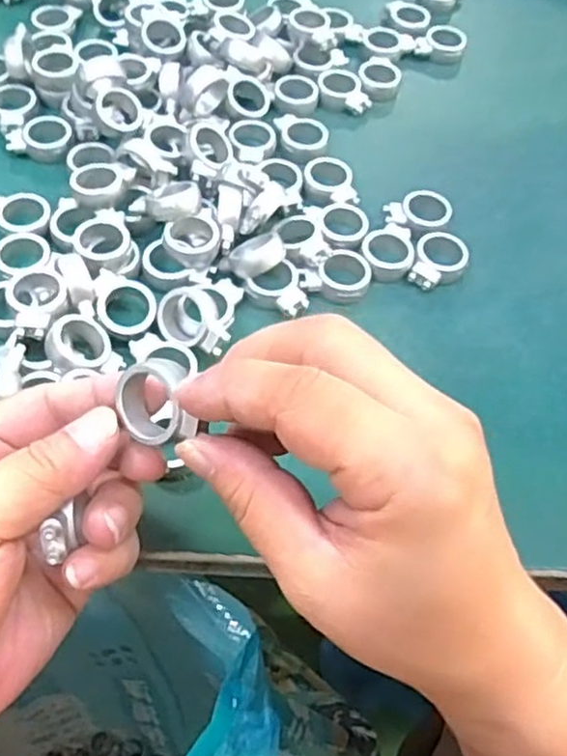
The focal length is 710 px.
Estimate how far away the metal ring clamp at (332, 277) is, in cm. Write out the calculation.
Edges: (300, 280), (371, 280)
Real size ≈ 3.3 cm
Size in the image = 371 - 300 = 71 px
Distance from the camera = focal length × real size / size in the image = 710 × 3.3 / 71 = 33.0 cm
